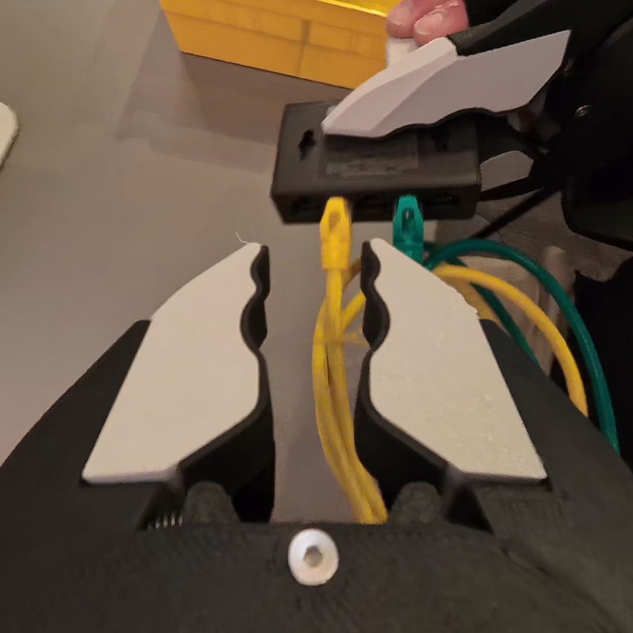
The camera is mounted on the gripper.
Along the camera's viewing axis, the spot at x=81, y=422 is 0.07 m out.
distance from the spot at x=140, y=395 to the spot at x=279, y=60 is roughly 0.42 m
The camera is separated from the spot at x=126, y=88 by 0.38 m.
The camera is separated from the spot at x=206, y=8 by 0.34 m.
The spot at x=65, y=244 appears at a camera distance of 0.35 m.
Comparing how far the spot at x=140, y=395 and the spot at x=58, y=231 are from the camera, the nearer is the spot at x=140, y=395.
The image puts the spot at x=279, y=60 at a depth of 0.39 m.
